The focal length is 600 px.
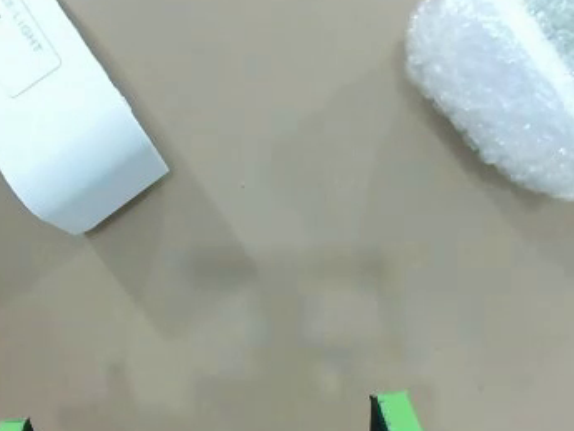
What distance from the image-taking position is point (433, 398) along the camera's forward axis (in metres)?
0.24

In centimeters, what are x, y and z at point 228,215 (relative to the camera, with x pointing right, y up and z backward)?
(-2.4, 0.0, -25.1)

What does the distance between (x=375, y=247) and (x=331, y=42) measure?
92 mm

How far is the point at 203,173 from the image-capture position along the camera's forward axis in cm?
25.4

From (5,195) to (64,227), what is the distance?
6.0 centimetres

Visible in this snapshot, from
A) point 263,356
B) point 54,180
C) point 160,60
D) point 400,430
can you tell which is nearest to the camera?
point 400,430

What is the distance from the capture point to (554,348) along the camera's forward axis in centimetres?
24.1

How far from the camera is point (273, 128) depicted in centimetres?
25.7

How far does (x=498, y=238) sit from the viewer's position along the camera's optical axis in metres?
0.25

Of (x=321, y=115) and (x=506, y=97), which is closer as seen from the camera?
(x=506, y=97)

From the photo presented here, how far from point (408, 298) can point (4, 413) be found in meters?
0.18

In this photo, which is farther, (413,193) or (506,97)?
(413,193)

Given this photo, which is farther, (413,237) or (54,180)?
(413,237)

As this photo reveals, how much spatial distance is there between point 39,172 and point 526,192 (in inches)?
7.75

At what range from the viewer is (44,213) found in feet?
0.63

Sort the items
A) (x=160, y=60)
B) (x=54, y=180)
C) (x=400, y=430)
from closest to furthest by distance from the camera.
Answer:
(x=400, y=430) → (x=54, y=180) → (x=160, y=60)

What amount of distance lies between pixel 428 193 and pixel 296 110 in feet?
0.22

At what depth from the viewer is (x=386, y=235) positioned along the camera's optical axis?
0.25 metres

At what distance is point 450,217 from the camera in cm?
25.0

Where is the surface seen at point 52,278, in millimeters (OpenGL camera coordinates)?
(-101, -27, -247)

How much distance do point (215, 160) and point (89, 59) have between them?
0.08 m

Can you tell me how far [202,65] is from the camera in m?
0.26

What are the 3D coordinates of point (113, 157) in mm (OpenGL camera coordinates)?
(-56, 20, -193)
